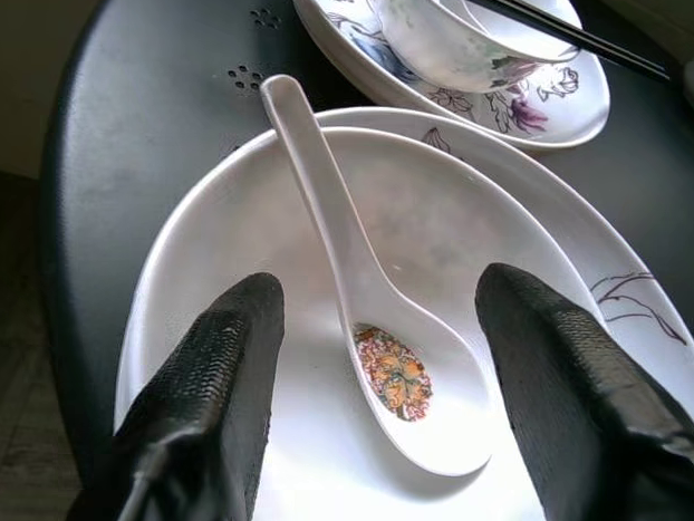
**What's the distance from my viewpoint to the shallow white dish at (204, 252)? Use a full sentence.**
The distance from the camera to the shallow white dish at (204, 252) is 12.5 cm.

**How far off is the shallow white dish at (204, 252) from the white spoon at (341, 241)? Use a full sentence.**
The distance of the white spoon at (341, 241) from the shallow white dish at (204, 252) is about 4.1 cm.

**distance the small bowl at (455, 45) and the surface at (235, 166)
Use a full sentence.**
The straight-line distance between the small bowl at (455, 45) and the surface at (235, 166) is 13.9 cm.

